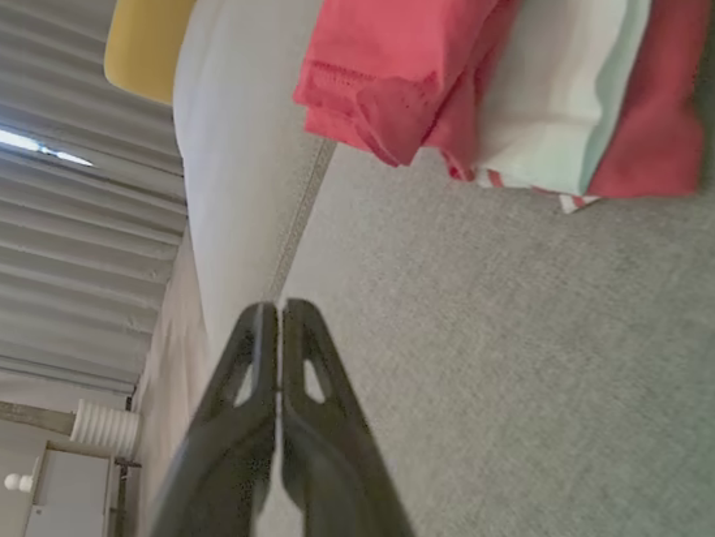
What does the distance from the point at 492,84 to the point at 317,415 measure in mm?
129

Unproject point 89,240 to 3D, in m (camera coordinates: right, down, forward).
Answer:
(-1.607, -0.170, 3.687)

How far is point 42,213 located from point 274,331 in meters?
3.924

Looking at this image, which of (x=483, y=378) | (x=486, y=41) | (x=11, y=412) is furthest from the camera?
(x=11, y=412)

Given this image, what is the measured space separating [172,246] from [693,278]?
3873 mm

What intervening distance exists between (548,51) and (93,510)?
3032 mm

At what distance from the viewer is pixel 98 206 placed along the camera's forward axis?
11.882 feet

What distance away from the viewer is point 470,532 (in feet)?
0.623

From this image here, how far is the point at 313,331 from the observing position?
9.6 cm

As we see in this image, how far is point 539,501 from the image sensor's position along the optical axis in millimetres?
172

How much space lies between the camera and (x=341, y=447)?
7.4cm

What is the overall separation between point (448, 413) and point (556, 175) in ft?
0.285

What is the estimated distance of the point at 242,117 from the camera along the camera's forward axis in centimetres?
78.7

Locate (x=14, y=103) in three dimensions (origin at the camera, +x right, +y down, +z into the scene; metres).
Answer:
(-1.861, -0.903, 3.286)

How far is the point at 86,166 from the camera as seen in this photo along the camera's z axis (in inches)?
138.44

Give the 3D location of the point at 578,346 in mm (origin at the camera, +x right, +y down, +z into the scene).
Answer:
(56, 20, 174)

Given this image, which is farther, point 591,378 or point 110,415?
point 110,415

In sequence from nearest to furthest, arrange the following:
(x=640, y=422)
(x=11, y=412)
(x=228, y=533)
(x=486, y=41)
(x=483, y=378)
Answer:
(x=228, y=533) < (x=640, y=422) < (x=486, y=41) < (x=483, y=378) < (x=11, y=412)

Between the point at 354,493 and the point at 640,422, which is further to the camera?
the point at 640,422

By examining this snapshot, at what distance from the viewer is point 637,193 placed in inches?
6.22

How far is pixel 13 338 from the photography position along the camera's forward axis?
377.2 cm

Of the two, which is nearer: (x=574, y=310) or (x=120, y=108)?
(x=574, y=310)

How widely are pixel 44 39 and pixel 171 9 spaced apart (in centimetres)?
112.6
